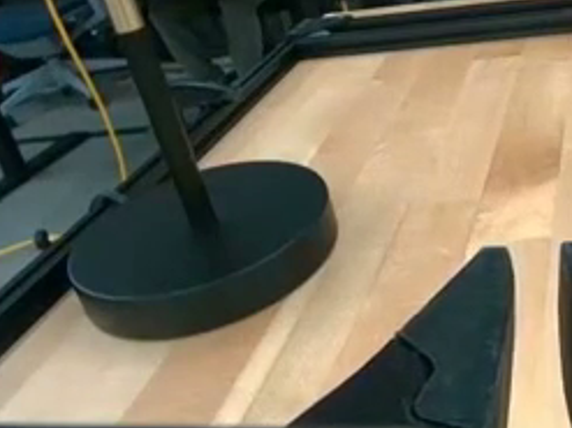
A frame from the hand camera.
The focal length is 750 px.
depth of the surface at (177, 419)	14.3 inches.
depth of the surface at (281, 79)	30.0 inches.
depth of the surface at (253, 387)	14.4 inches.
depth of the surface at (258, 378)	14.6 inches.
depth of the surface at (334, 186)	20.8 inches.
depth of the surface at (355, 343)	14.6 inches.
